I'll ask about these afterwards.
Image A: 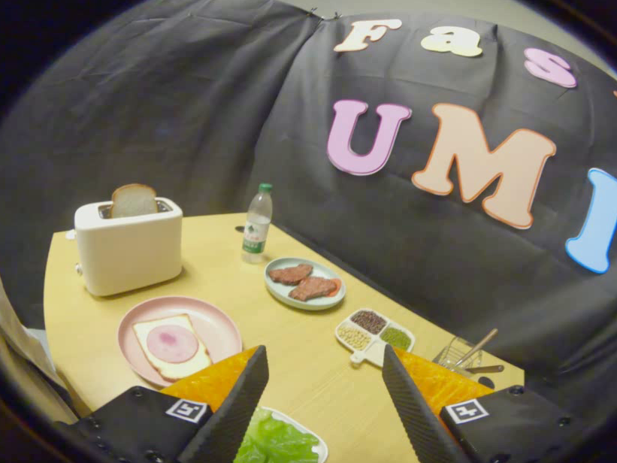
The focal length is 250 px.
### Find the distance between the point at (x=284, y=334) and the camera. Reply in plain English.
From where the picture was taken, the point at (x=284, y=334) is about 43.3 centimetres away.

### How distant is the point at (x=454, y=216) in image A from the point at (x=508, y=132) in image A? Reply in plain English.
Going straight from the point at (x=508, y=132) in image A to the point at (x=454, y=216) in image A covers 30.4 centimetres.

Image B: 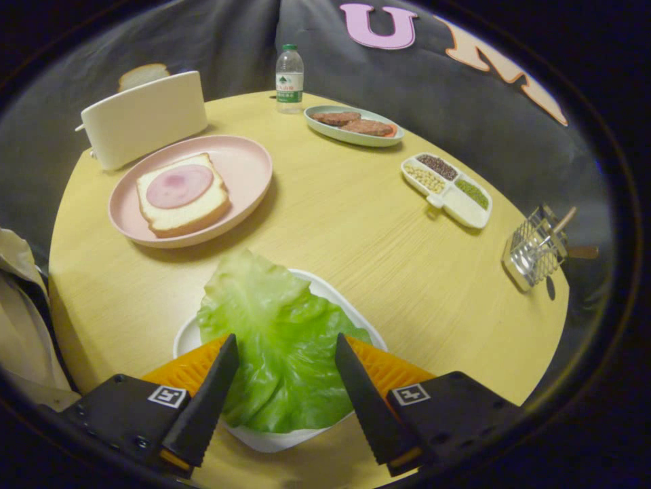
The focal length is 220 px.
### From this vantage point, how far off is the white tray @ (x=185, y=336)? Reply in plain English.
The depth of the white tray @ (x=185, y=336) is 13.3 centimetres.

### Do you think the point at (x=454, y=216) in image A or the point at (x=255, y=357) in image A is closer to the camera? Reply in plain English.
Checking the point at (x=454, y=216) in image A against the point at (x=255, y=357) in image A, the one with less depth is the point at (x=255, y=357) in image A.

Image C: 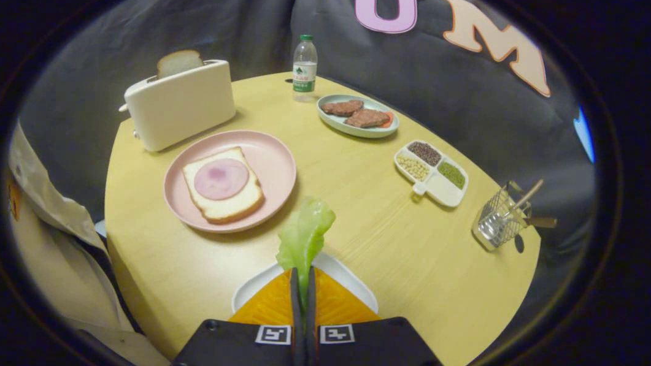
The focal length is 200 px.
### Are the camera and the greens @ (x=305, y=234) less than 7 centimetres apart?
Nope.

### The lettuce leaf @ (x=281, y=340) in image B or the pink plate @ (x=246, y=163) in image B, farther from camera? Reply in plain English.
As for the lettuce leaf @ (x=281, y=340) in image B and the pink plate @ (x=246, y=163) in image B, the farther away is the pink plate.

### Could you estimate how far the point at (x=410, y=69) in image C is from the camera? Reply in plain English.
From where the picture was taken, the point at (x=410, y=69) in image C is about 49.0 centimetres away.

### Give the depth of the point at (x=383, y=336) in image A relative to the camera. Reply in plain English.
The point at (x=383, y=336) in image A sits 45.5 centimetres from the camera.

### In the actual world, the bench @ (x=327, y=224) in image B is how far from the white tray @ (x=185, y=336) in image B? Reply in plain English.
A straight line from the bench @ (x=327, y=224) in image B to the white tray @ (x=185, y=336) in image B would be 18.7 centimetres long.

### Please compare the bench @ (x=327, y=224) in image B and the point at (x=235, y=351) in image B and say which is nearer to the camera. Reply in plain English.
The bench @ (x=327, y=224) in image B and the point at (x=235, y=351) in image B differ in depth, and the closer of them is the point at (x=235, y=351) in image B.

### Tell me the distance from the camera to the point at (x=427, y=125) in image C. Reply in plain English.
The range from the camera to the point at (x=427, y=125) in image C is 57.0 centimetres.

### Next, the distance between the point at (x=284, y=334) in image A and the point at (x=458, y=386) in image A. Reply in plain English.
The point at (x=458, y=386) in image A lies at a distance from the point at (x=284, y=334) in image A of about 40.7 centimetres.

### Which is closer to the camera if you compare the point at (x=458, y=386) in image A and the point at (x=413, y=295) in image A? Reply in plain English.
Between the point at (x=413, y=295) in image A and the point at (x=458, y=386) in image A, the nearer to the camera turns out to be the point at (x=458, y=386) in image A.

